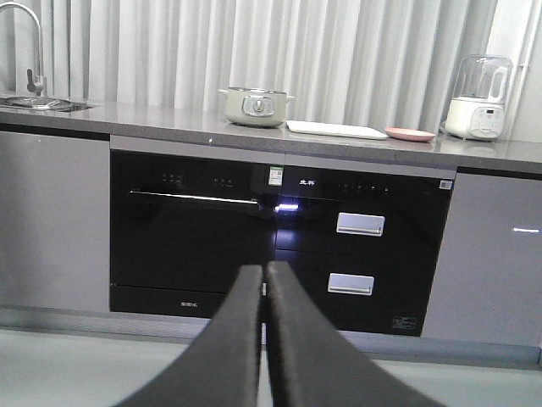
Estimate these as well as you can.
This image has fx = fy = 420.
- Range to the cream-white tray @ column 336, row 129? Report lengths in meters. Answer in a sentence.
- The depth of the cream-white tray @ column 336, row 129 is 1.725 m.
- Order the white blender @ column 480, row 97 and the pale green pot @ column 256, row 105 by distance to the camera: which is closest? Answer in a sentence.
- For the white blender @ column 480, row 97 versus the pale green pot @ column 256, row 105, closer to the camera is the pale green pot.
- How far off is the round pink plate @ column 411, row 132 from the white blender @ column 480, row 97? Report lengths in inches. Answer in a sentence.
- The 3D distance between the white blender @ column 480, row 97 and the round pink plate @ column 411, row 132 comes to 17.9 in.
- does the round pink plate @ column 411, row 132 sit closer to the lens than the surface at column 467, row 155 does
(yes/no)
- no
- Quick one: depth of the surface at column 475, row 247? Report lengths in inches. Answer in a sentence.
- The camera sees the surface at column 475, row 247 at a depth of 60.0 in.
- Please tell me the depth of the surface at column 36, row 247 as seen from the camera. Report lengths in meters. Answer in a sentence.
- The distance between the lens and the surface at column 36, row 247 is 1.502 m.
